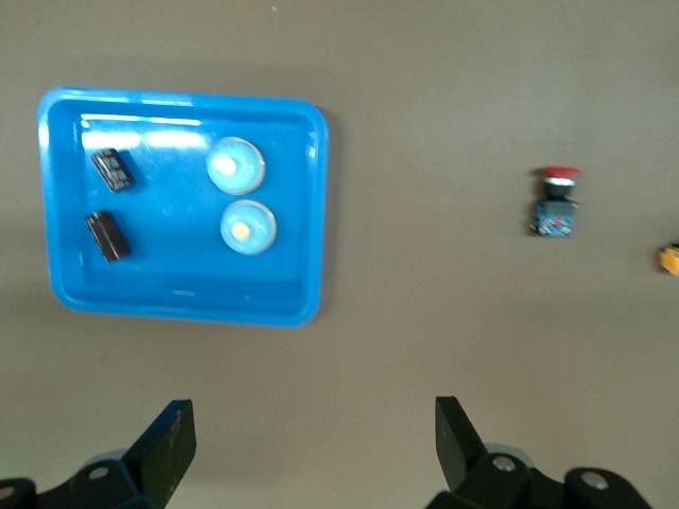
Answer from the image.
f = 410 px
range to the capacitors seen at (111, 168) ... 47.0 centimetres
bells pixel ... (233, 163)
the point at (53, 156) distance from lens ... 46.7 centimetres
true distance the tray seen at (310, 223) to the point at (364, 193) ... 7.6 centimetres
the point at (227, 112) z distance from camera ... 46.2 centimetres
